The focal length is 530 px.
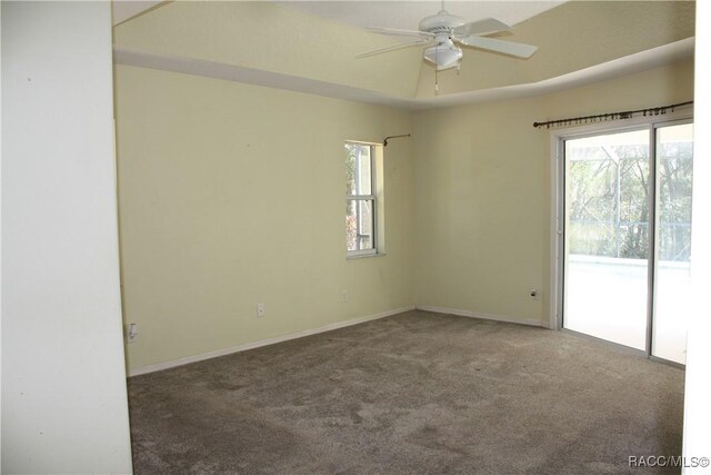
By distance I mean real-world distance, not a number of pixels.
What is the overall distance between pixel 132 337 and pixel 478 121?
13.8 ft

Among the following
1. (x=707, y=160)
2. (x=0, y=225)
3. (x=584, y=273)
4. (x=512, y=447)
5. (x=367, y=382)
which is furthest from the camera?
(x=584, y=273)

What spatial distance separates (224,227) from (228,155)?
25.5 inches

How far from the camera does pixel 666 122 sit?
4.37 m

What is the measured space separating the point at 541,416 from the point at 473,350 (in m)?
1.48

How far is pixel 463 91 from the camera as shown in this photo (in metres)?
5.45

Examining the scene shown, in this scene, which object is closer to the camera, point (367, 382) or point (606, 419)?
point (606, 419)

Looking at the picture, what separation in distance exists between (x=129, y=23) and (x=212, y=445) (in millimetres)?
2786

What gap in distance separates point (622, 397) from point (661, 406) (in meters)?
0.24

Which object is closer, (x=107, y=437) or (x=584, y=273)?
(x=107, y=437)

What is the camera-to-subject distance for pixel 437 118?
6.32m

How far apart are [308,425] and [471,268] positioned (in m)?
3.44

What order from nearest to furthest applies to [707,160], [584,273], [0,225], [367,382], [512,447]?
[707,160] → [0,225] → [512,447] → [367,382] → [584,273]

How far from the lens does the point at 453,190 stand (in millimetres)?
6262

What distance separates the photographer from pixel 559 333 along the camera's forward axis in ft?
17.6

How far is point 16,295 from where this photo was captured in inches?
47.9

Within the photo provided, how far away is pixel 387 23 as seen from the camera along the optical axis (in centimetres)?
461

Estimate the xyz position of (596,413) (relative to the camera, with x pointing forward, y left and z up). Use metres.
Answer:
(3.34, -1.52, -1.11)

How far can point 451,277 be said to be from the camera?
6.33 metres

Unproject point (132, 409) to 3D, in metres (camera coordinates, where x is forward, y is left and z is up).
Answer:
(3.47, 1.46, -1.13)

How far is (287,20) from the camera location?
166 inches

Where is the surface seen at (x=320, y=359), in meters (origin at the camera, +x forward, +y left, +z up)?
(4.57, 0.30, -1.06)
